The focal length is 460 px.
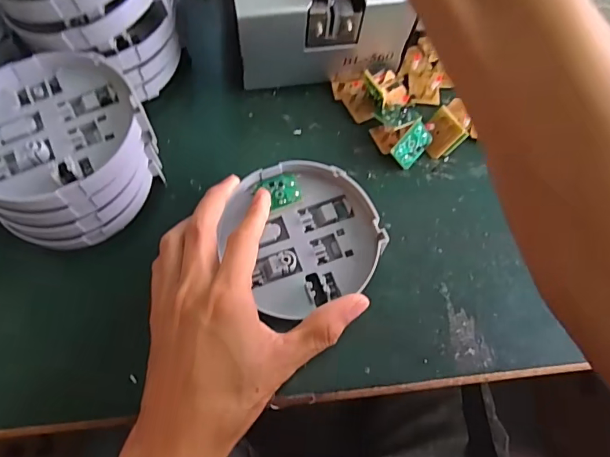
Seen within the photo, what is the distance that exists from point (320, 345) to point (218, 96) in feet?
0.691

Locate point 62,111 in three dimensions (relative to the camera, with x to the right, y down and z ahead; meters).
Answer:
(-0.149, -0.072, 0.279)

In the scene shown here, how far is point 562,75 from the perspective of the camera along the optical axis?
149 millimetres

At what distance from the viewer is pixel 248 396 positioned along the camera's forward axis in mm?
243

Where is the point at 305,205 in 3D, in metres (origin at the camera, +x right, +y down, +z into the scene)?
(0.000, -0.015, 0.315)

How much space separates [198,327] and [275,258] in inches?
2.86

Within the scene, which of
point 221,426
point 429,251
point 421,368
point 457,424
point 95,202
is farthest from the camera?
point 457,424

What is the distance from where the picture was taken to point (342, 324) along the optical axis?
27.0cm

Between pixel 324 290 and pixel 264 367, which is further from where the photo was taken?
pixel 324 290

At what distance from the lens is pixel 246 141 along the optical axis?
34.7 cm

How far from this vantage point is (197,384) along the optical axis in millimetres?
233

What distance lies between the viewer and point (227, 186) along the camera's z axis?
30.2 cm

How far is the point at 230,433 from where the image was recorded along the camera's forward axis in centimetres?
23.8

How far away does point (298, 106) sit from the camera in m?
0.362

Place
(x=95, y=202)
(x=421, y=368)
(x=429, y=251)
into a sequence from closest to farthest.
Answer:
(x=95, y=202) < (x=421, y=368) < (x=429, y=251)

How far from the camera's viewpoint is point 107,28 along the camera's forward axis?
0.939 feet

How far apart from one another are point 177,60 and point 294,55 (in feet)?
0.292

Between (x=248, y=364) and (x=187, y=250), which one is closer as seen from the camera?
(x=248, y=364)

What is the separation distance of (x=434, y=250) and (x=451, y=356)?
0.072 metres

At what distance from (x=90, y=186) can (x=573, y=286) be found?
0.777 ft

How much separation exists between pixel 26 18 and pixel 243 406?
0.270 m

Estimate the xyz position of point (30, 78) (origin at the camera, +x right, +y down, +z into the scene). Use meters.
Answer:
(-0.175, -0.095, 0.289)
